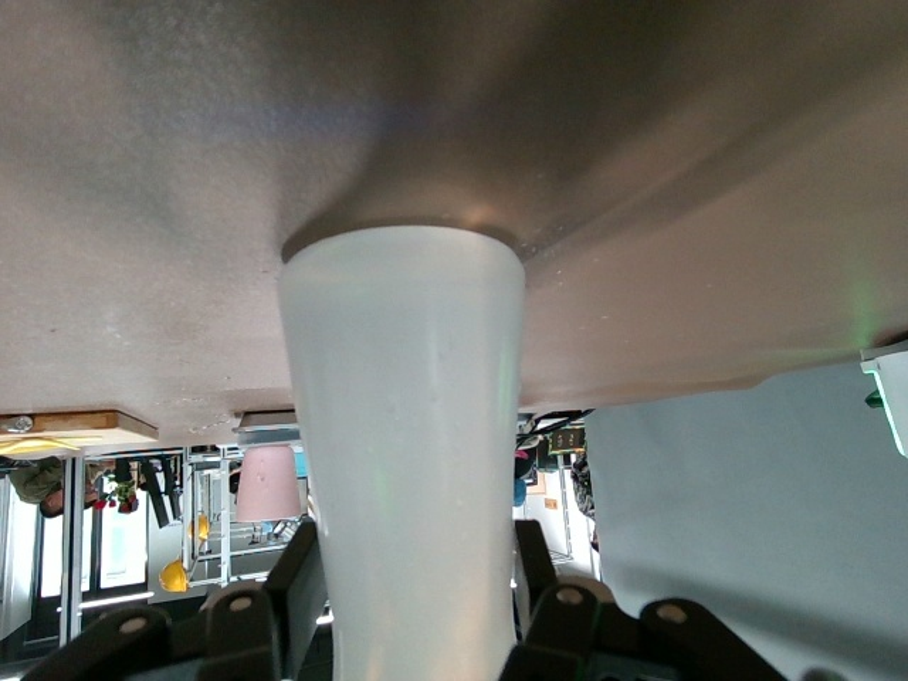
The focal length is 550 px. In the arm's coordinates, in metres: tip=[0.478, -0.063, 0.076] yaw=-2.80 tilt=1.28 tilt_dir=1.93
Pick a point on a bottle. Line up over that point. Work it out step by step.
Bottle: pixel (405, 412)
Going straight down, the gripper lands at: (407, 281)
Offset right in the image ≈ 0.002 m
Offset up in the image ≈ 0.049 m (measured parallel to the ground, though from here the point appears below the landing spot)
Image right, in the arm's axes = (cos(yaw), sin(yaw)) = (cos(-2.80), sin(-2.80)) = (-0.942, -0.335)
Image up, in the arm's axes = (-sin(yaw), cos(yaw)) = (0.335, -0.942)
Move = offset right * image right + offset up * image up = 0.002 * (-0.942, -0.335) + 0.049 * (0.335, -0.942) = (0.015, -0.047) m
New position = tip + move = (0.478, -0.063) + (0.015, -0.047) = (0.493, -0.110) m
Distance to move = sqrt(0.015^2 + (-0.047)^2) = 0.049 m
Lined up already (within 0.02 m)? 0.049 >= 0.02, so no
